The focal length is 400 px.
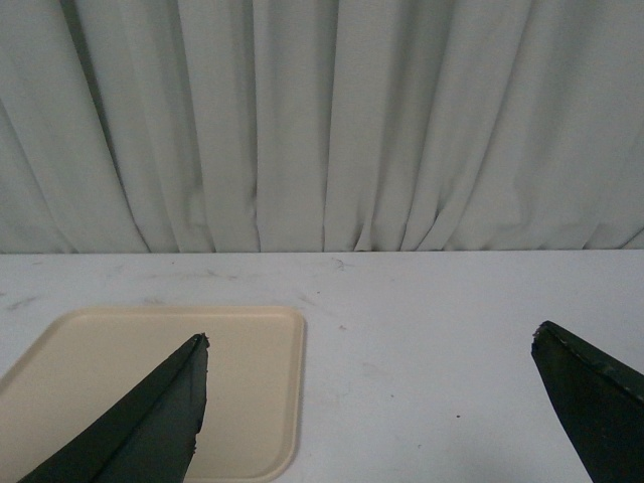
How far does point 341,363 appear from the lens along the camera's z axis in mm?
439

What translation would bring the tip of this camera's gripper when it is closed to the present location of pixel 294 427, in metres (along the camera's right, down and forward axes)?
(-0.034, 0.143, 0.265)

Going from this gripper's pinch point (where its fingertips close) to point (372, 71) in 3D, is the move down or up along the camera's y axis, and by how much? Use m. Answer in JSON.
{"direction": "up", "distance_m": 0.225}

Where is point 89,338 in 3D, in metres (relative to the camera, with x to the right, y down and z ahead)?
(-0.276, 0.109, 0.469)

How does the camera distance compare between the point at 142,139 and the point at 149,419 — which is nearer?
the point at 149,419

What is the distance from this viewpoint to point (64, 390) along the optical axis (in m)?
0.404

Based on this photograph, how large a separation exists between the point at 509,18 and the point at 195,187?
0.438m

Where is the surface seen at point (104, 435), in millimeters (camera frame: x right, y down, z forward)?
(-37, 32, 67)

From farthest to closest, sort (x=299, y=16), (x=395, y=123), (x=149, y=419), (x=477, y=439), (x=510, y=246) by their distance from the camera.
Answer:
(x=510, y=246) → (x=395, y=123) → (x=299, y=16) → (x=477, y=439) → (x=149, y=419)

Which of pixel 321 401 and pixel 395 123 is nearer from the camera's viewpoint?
pixel 321 401

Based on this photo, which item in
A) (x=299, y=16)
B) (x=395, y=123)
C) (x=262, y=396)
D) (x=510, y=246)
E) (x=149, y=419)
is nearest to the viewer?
(x=149, y=419)

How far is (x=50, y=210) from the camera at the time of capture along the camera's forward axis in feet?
1.897

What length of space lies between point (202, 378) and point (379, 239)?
0.541 metres

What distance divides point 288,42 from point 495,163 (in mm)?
310

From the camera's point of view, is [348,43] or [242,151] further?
[242,151]

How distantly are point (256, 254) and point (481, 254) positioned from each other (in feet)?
1.171

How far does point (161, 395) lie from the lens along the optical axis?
0.076 metres

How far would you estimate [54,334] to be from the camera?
18.70 inches

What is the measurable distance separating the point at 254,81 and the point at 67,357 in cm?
38.5

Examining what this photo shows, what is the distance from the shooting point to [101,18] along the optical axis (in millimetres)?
438

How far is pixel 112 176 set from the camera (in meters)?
0.546

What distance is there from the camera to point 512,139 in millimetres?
518

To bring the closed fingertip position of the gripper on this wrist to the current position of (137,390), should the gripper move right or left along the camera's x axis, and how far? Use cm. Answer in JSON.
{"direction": "left", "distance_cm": 4.4}

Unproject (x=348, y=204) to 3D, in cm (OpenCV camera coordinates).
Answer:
(3.8, -6.0, 57.5)

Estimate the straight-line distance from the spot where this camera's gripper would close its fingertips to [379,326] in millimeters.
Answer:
404

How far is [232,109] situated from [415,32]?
23.3 centimetres

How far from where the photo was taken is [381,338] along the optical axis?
47.3 cm
